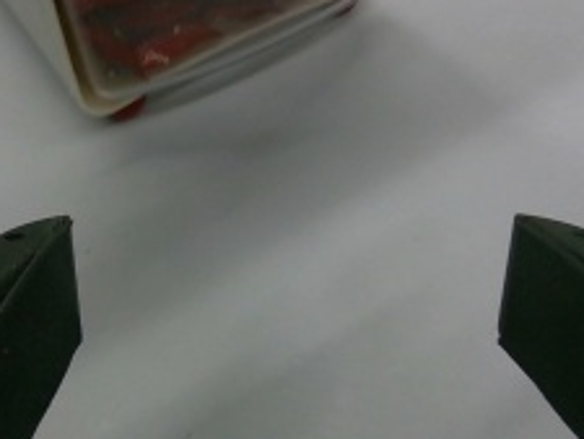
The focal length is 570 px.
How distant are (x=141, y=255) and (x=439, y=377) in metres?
0.085

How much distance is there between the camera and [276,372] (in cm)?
14.1

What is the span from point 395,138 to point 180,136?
7.0 cm

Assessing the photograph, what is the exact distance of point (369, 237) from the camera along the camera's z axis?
164 mm

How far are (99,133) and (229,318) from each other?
0.254 feet

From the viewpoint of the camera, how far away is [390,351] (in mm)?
146

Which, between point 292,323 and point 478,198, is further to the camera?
point 478,198

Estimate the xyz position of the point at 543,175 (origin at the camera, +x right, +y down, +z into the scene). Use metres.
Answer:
(0.078, -0.014, 0.181)

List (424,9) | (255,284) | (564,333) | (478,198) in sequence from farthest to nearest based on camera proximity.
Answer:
(424,9), (478,198), (255,284), (564,333)

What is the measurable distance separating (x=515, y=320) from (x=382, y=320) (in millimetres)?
58

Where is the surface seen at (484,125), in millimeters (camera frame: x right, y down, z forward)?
(63, -31, 191)

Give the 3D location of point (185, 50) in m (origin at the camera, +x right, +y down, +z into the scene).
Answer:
(-0.031, -0.049, 0.160)

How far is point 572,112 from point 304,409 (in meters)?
0.137

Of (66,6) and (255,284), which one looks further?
(255,284)

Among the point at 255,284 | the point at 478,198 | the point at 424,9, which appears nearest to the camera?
the point at 255,284

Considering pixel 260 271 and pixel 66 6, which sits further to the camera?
pixel 260 271

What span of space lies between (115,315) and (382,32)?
0.143m

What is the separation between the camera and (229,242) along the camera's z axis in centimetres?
16.0

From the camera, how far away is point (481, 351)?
0.148 meters

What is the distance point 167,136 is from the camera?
0.591 ft

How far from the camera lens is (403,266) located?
0.525ft

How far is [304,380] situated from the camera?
0.141 m

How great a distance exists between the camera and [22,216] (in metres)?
0.160
